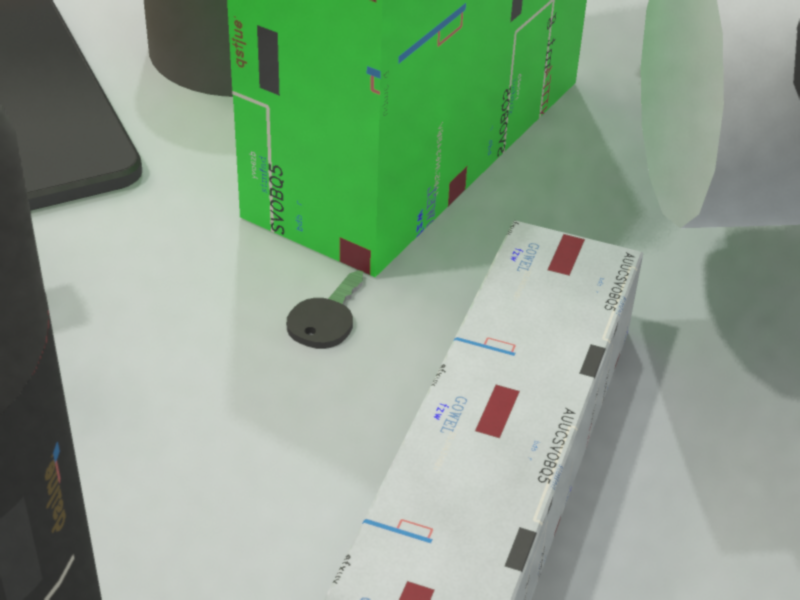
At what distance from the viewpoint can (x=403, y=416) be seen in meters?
0.44

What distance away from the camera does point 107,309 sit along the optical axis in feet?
1.55

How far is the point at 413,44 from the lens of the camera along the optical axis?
445mm

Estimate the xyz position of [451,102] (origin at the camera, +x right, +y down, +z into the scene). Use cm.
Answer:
(1.8, -6.9, 48.7)

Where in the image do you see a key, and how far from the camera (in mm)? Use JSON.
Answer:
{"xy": [324, 316], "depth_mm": 469}

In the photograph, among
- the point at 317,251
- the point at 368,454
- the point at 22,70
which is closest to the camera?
the point at 368,454

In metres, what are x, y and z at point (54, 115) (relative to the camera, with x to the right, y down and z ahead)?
(-0.136, -0.073, 0.545)

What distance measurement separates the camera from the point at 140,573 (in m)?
0.39

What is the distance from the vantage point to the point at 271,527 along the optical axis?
40.5 cm

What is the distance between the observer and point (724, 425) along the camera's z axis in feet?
1.45

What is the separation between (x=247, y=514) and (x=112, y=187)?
6.54 inches

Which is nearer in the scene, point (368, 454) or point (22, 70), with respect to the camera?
point (368, 454)

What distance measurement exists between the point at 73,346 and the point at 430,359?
0.389ft

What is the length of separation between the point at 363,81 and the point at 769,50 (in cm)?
13.0

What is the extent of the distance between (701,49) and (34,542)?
233mm

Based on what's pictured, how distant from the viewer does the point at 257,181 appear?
1.624ft

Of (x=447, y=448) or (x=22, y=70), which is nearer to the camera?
(x=447, y=448)

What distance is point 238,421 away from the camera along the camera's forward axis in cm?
43.6
